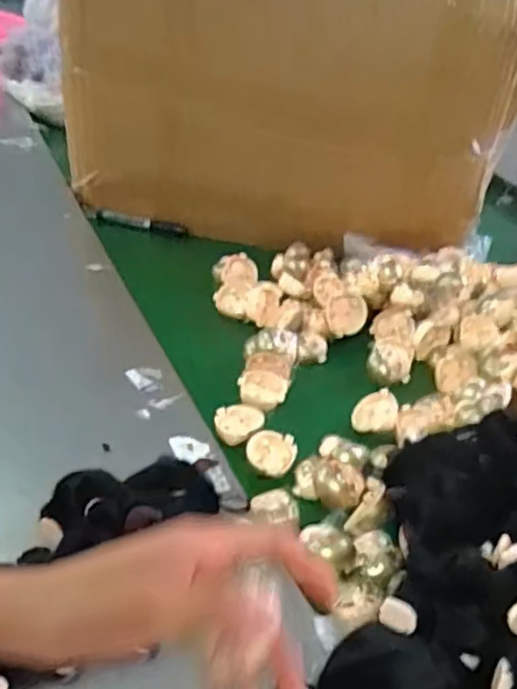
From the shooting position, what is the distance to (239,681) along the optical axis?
0.292 m

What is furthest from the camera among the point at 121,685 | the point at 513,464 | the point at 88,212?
the point at 88,212

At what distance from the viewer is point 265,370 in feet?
2.323

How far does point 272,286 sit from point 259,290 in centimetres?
2.3

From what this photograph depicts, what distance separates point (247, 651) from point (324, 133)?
0.794 meters

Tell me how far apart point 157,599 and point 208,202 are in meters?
0.818

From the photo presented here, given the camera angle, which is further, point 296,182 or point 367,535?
point 296,182

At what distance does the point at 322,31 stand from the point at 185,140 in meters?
0.231

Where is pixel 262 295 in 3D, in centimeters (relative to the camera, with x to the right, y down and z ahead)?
(0.7, -5.3, 82.7)

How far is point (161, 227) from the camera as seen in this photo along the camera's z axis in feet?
3.473

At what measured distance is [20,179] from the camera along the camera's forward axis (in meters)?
1.066

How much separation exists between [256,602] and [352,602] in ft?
0.707

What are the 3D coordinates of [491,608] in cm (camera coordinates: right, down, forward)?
(15.3, 17.5, 40.2)

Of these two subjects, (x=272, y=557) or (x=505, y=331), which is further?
(x=505, y=331)

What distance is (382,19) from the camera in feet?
2.866

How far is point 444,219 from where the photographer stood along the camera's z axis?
976 millimetres

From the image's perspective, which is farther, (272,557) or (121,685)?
(121,685)

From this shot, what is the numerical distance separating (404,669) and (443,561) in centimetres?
9.5

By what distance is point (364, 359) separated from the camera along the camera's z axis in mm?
752

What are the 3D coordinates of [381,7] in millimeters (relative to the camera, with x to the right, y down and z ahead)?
(151, -394, 865)

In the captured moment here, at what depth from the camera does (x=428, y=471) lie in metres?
0.547

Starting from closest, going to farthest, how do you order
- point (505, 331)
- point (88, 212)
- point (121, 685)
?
point (121, 685) → point (505, 331) → point (88, 212)

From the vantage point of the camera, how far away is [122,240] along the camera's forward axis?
1.044 meters
